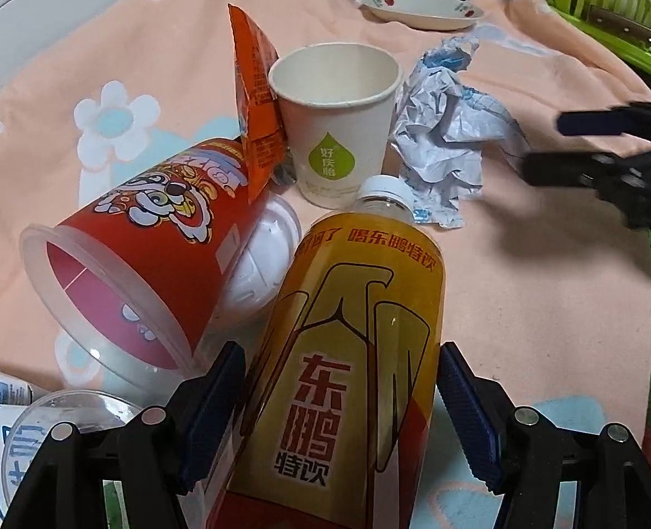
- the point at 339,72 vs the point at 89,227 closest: The point at 89,227.
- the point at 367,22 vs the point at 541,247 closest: The point at 541,247.
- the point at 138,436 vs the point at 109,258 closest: The point at 138,436.
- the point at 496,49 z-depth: 33.0 centimetres.
